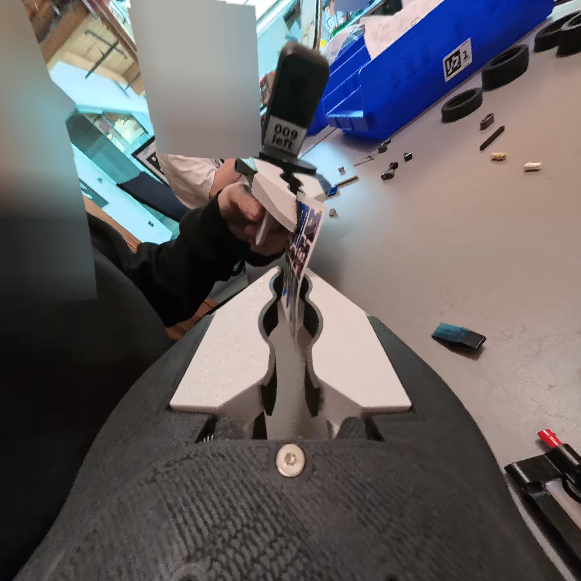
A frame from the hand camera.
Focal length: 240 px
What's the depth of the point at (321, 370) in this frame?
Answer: 7.3 centimetres
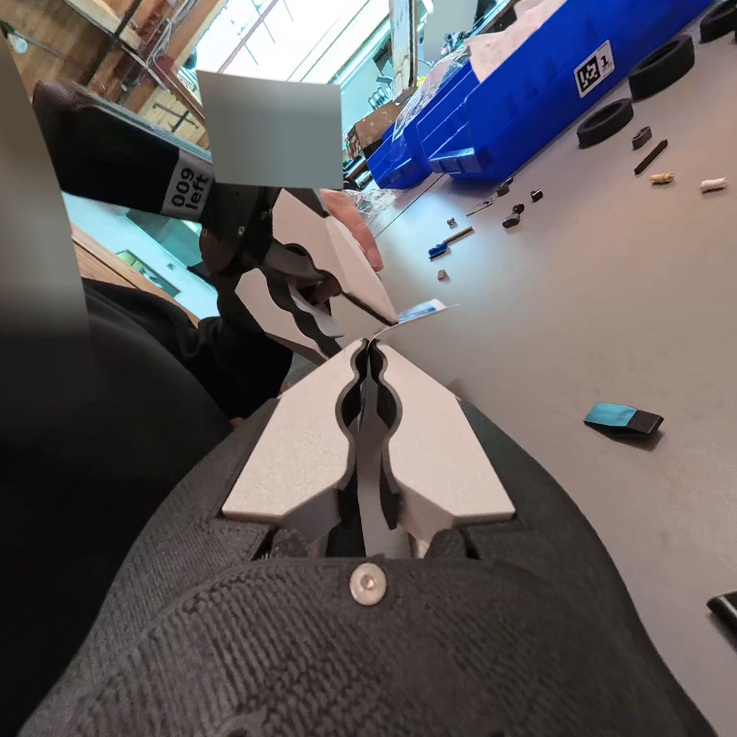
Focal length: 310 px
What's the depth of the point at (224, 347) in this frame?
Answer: 34.8 centimetres
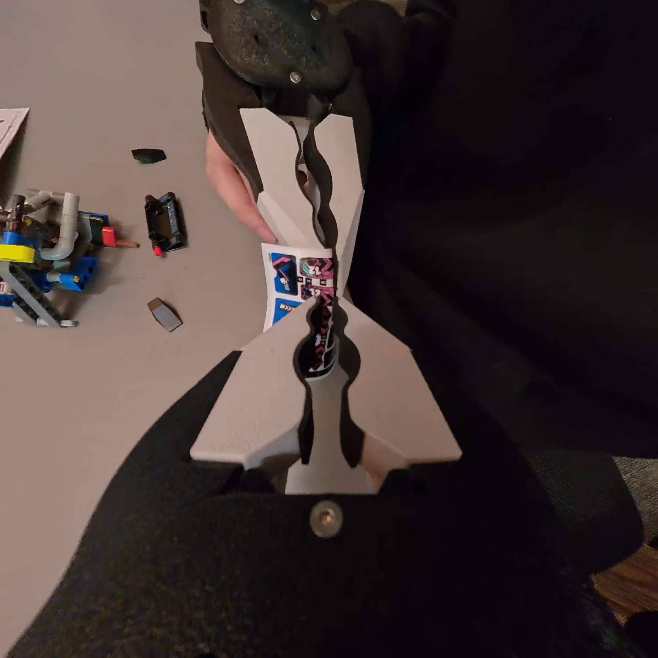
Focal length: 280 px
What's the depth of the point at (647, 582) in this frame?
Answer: 46.8 centimetres
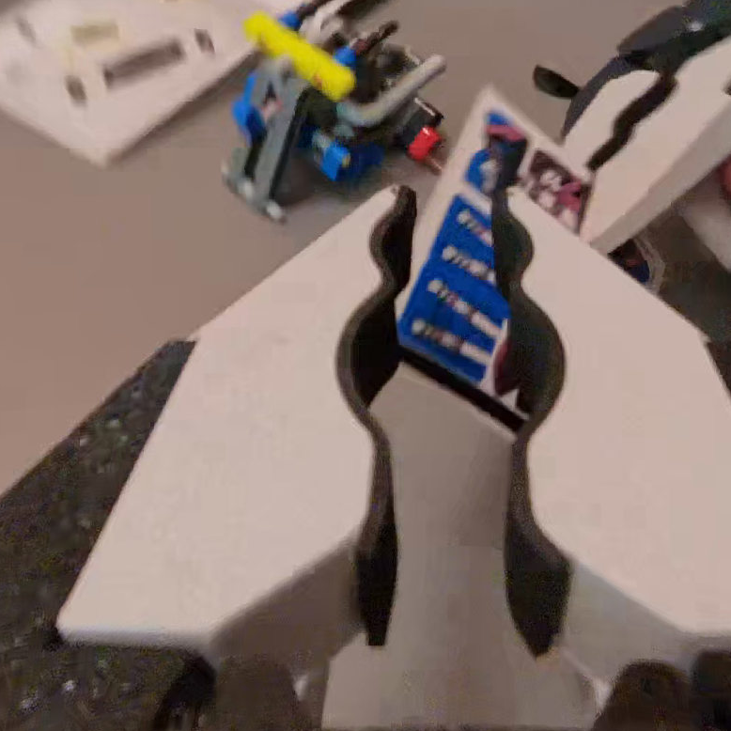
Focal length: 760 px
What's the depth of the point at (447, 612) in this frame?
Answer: 22.0 centimetres
